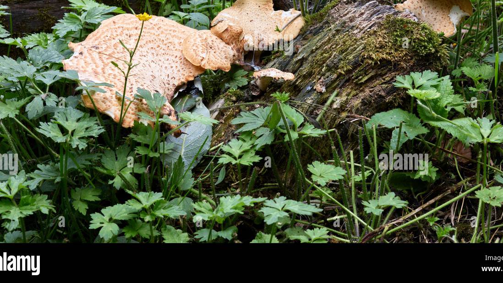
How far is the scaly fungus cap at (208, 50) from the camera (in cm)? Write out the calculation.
Edge pixels: (182, 51), (234, 51)
Physical size ~ 26.3 cm
Size in the image = 234 - 182 = 52 px
Focal length ~ 520 px
Depth = focal length * physical size / size in the image = 520 * 26.3 / 52 = 263.0 cm
